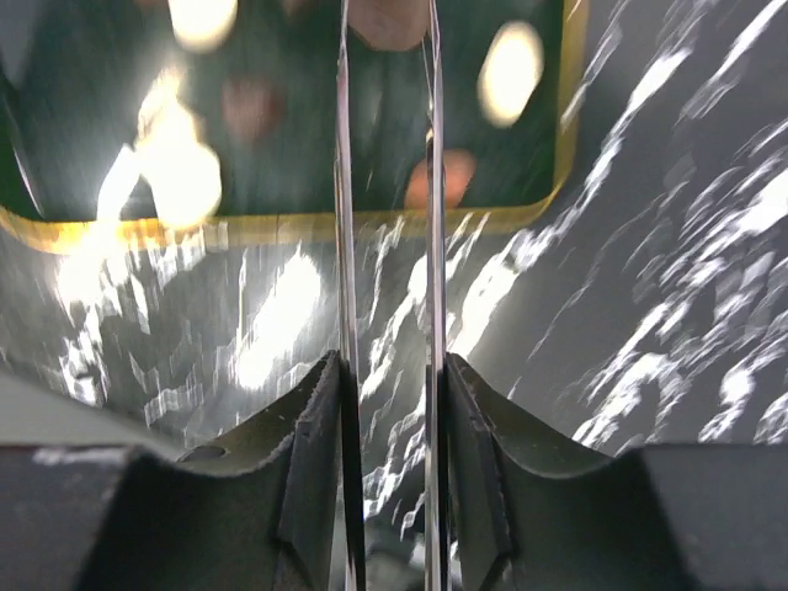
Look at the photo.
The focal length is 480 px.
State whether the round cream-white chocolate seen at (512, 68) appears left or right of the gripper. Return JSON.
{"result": "right"}
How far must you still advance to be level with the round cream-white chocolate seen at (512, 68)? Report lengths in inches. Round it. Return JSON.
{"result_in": 8}
